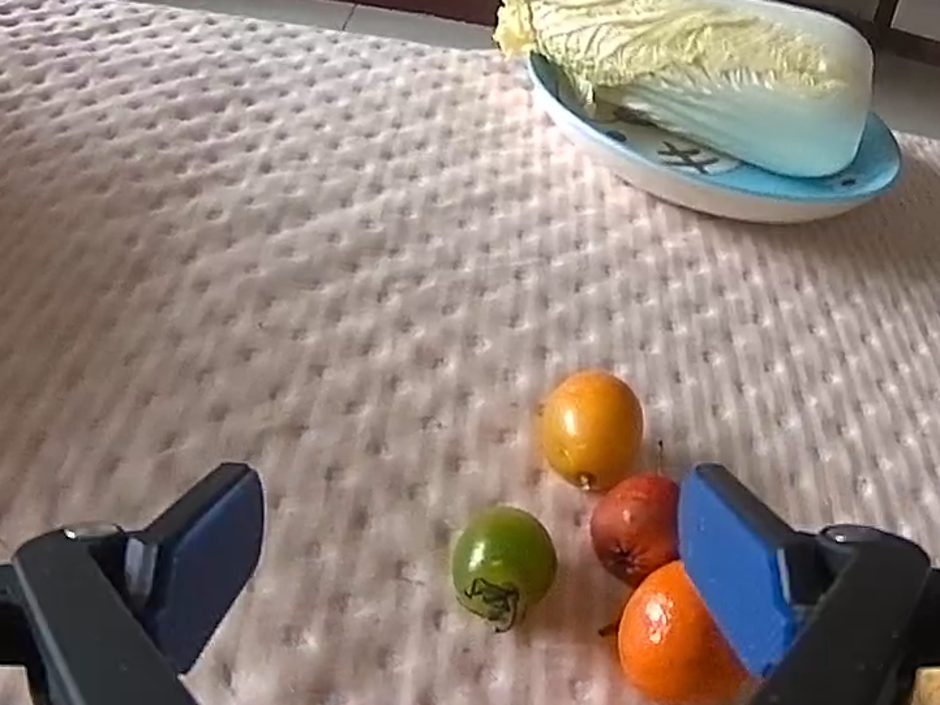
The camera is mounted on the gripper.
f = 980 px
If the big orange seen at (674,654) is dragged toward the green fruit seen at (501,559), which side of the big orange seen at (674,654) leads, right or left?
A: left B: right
A

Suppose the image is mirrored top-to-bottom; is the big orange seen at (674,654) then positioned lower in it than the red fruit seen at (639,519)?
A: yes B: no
B

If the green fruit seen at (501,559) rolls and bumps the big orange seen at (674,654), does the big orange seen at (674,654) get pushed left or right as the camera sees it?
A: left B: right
B

